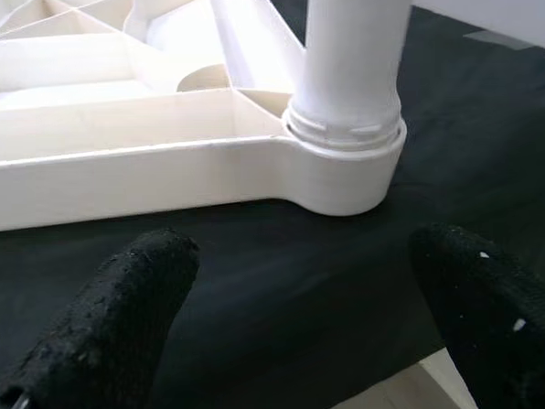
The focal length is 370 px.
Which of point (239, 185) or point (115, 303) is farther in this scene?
point (239, 185)

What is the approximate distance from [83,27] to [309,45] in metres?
0.27

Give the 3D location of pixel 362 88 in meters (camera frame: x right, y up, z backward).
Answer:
(0.035, 0.044, -0.144)

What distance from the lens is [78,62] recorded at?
0.29 meters

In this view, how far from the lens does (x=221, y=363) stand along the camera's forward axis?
13.2 cm

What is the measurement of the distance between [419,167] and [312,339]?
12.3 cm

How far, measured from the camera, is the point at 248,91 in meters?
0.20

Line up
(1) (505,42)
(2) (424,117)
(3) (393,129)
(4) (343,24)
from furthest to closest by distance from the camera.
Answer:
(1) (505,42)
(2) (424,117)
(3) (393,129)
(4) (343,24)

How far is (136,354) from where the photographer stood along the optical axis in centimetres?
6.8

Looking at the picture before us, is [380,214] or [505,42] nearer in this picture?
[380,214]

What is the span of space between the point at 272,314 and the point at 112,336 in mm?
91

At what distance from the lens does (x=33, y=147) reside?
195 mm

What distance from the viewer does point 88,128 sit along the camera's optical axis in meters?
0.20

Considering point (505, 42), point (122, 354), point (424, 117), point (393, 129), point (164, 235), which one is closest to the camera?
point (122, 354)

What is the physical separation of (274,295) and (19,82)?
0.28 m

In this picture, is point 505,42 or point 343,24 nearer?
point 343,24

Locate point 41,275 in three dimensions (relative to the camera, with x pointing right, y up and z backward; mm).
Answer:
(-96, -30, -156)

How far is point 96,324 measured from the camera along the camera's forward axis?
5.9 centimetres

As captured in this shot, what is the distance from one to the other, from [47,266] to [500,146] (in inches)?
10.06

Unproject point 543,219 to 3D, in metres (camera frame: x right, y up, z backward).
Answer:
(0.136, -0.007, -0.187)

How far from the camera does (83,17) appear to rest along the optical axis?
31.8 centimetres

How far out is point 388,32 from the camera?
0.433 ft

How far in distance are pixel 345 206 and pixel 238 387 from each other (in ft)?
0.29
